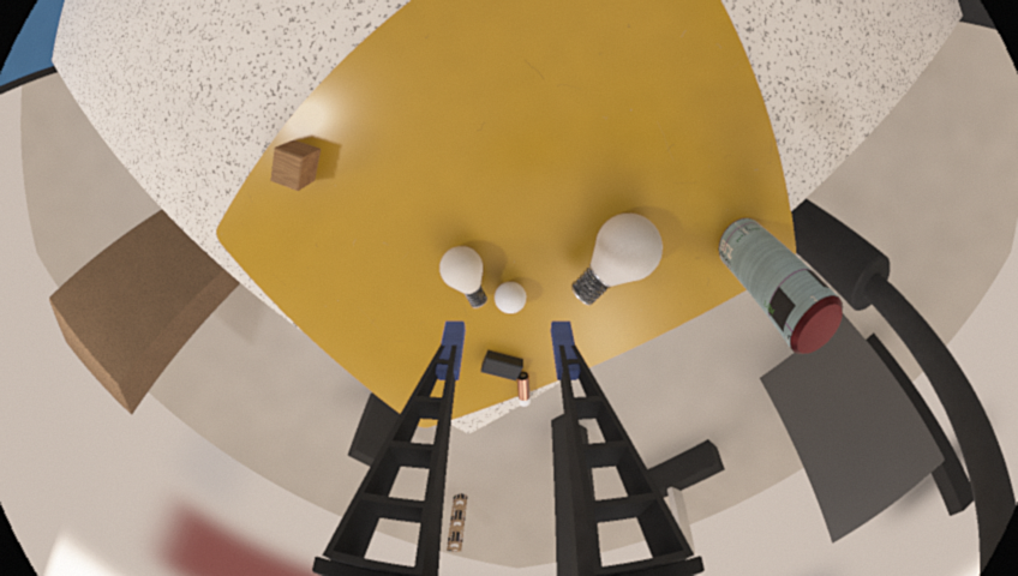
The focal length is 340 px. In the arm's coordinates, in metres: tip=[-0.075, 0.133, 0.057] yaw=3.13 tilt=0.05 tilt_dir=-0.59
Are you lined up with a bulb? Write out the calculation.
Bulb: pixel (465, 274)
Where the gripper would land: (514, 219)
Gap right in the picture ≈ -0.039 m
Gap up in the picture ≈ -0.032 m
Picture right, in the arm's axes = (cos(yaw), sin(yaw)) = (cos(3.13), sin(3.13)) = (-1.000, 0.012)
Picture up, in the arm's axes = (-sin(yaw), cos(yaw)) = (-0.012, -1.000)
Move = gap right × picture right + gap up × picture up = -0.039 × (-1.000, 0.012) + (-0.032) × (-0.012, -1.000) = (0.039, 0.032) m
Target = tip + move = (-0.075, 0.133) + (0.039, 0.032) = (-0.036, 0.165) m
Length of the move = √(0.039² + 0.032²) = 0.050 m
Lined up (within 0.02 m)? 0.050 ≥ 0.02, so no
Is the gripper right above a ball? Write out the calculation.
Ball: pixel (510, 297)
Where the gripper would land: (514, 219)
Gap right in the picture ≈ -0.002 m
Gap up in the picture ≈ -0.061 m
Picture right, in the arm's axes = (cos(yaw), sin(yaw)) = (cos(3.13), sin(3.13)) = (-1.000, 0.012)
Picture up, in the arm's axes = (-sin(yaw), cos(yaw)) = (-0.012, -1.000)
Move = gap right × picture right + gap up × picture up = -0.002 × (-1.000, 0.012) + (-0.061) × (-0.012, -1.000) = (0.003, 0.061) m
Target = tip + move = (-0.075, 0.133) + (0.003, 0.061) = (-0.072, 0.194) m
Length of the move = √(0.003² + 0.061²) = 0.061 m
Lined up (within 0.02 m)? 0.061 ≥ 0.02, so no
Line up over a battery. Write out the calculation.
Battery: pixel (524, 389)
Where the gripper would land: (514, 219)
Gap right in the picture ≈ 0.013 m
Gap up in the picture ≈ -0.199 m
Picture right, in the arm's axes = (cos(yaw), sin(yaw)) = (cos(3.13), sin(3.13)) = (-1.000, 0.012)
Picture up, in the arm's axes = (-sin(yaw), cos(yaw)) = (-0.012, -1.000)
Move = gap right × picture right + gap up × picture up = 0.013 × (-1.000, 0.012) + (-0.199) × (-0.012, -1.000) = (-0.011, 0.199) m
Target = tip + move = (-0.075, 0.133) + (-0.011, 0.199) = (-0.086, 0.332) m
Length of the move = √((-0.011)² + 0.199²) = 0.199 m
Already lined up (within 0.02 m)? 0.199 ≥ 0.02, so no
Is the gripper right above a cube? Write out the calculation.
Cube: pixel (294, 165)
Where the gripper would land: (514, 219)
Gap right in the picture ≈ -0.175 m
Gap up in the picture ≈ 0.067 m
Picture right, in the arm's axes = (cos(yaw), sin(yaw)) = (cos(3.13), sin(3.13)) = (-1.000, 0.012)
Picture up, in the arm's axes = (-sin(yaw), cos(yaw)) = (-0.012, -1.000)
Move = gap right × picture right + gap up × picture up = -0.175 × (-1.000, 0.012) + 0.067 × (-0.012, -1.000) = (0.174, -0.069) m
Target = tip + move = (-0.075, 0.133) + (0.174, -0.069) = (0.099, 0.064) m
Length of the move = √(0.174² + (-0.069)²) = 0.187 m
Lined up (within 0.02 m)? 0.187 ≥ 0.02, so no
